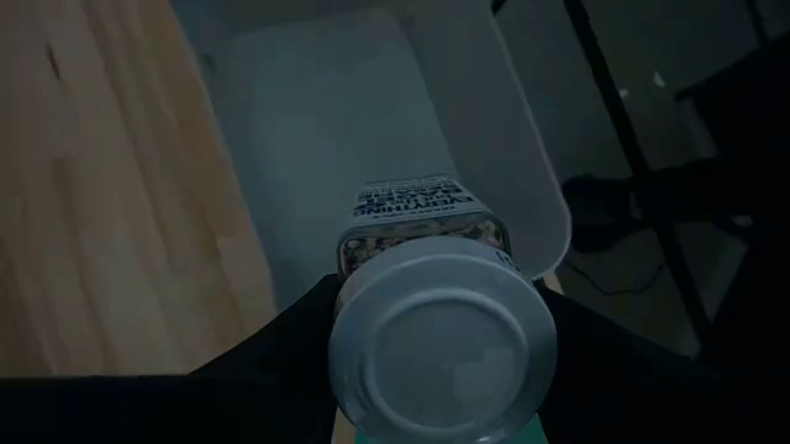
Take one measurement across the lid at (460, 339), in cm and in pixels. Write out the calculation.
Actual span ≈ 4.2 cm
Edge pixels: (331, 339), (554, 339)
Span in pixels = 554 - 331 = 223 px
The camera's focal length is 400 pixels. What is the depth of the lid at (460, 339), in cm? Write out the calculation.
Depth = focal length · actual span / span in pixels = 400 · 4.2 / 223 = 7.5 cm
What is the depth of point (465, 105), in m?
0.233
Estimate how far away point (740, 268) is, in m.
1.367
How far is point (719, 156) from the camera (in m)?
0.886
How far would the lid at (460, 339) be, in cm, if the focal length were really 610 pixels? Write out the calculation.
Depth = focal length · actual span / span in pixels = 610 · 4.2 / 223 = 11.5 cm
